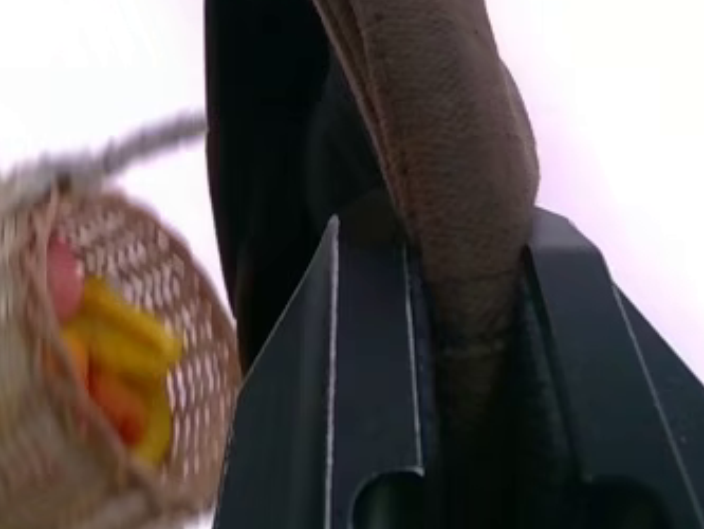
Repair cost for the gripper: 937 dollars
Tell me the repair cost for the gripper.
The repair cost for the gripper is 937 dollars.

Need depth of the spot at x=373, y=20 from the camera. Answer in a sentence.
From the viewpoint of this photo, the spot at x=373, y=20 is 7.6 cm away.

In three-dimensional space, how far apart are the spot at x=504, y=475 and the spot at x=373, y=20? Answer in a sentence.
The distance from the spot at x=504, y=475 to the spot at x=373, y=20 is 4.2 cm.

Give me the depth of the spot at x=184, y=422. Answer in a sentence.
The camera sees the spot at x=184, y=422 at a depth of 47.9 cm.

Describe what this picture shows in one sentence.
Dark gripper jaws grasp a brown, soft-looking item with a black part behind it, while a blurry woven basket holding yellow, orange and pinkish-red items sits to the left against a bright white background.

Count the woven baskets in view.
One basket.

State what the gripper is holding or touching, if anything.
The gripper is holding a brown, fabric-like item between its dark jaws.

